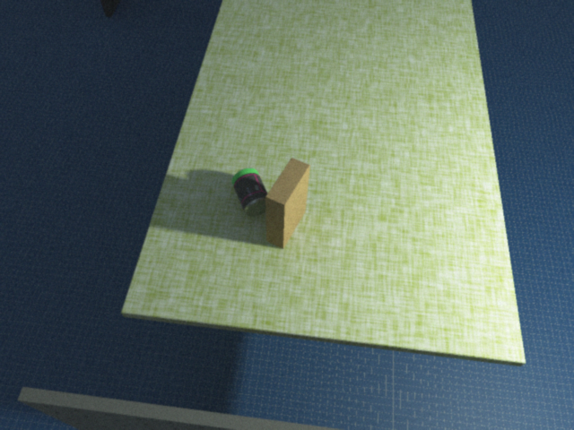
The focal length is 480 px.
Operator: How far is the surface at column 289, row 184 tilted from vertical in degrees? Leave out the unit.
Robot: 90
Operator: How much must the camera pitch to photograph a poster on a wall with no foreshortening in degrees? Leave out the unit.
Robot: 57
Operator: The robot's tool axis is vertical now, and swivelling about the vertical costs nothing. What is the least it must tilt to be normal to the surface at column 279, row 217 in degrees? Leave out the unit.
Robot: 90
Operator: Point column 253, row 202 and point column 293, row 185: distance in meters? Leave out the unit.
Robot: 0.16
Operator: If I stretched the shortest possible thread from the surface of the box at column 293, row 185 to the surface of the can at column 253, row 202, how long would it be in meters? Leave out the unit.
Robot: 0.03
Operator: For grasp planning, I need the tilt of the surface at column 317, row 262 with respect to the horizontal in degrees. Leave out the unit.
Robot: 0
